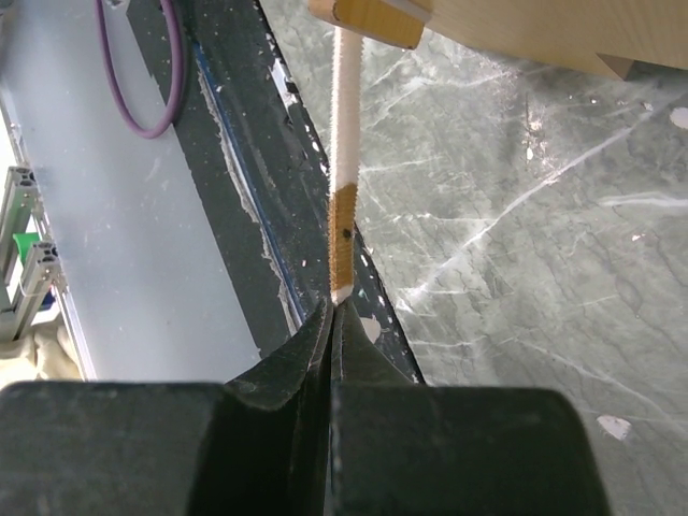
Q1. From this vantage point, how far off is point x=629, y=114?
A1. Roughly 135 mm.

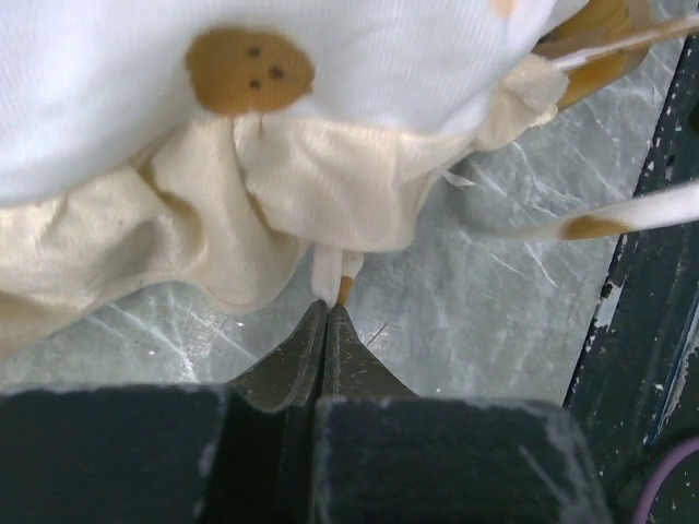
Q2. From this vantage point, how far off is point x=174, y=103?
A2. Roughly 106 mm.

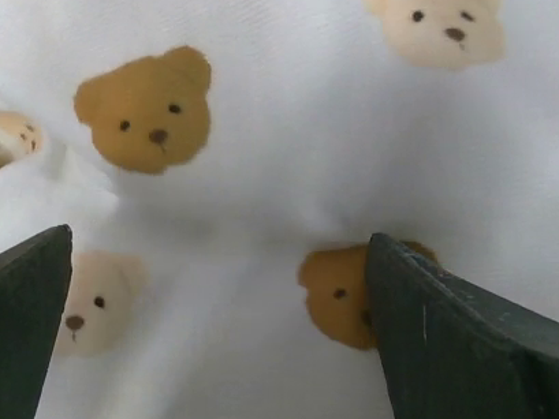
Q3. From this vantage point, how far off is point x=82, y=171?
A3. Roughly 143 mm.

